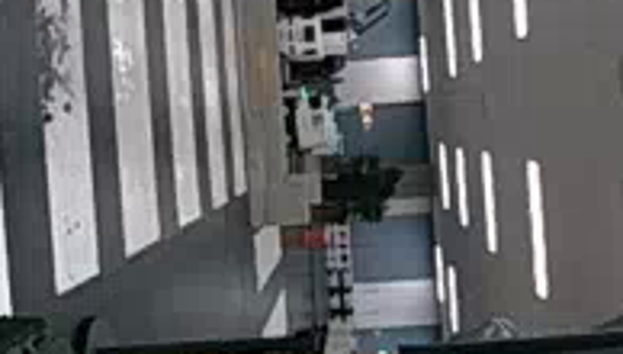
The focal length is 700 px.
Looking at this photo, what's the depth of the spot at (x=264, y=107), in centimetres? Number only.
735.3
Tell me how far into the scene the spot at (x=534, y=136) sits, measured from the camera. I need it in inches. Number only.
252.8
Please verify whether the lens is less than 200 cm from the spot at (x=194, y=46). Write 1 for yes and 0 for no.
0
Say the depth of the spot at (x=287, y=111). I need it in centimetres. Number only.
943.8
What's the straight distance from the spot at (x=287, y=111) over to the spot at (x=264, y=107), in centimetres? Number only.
209.9
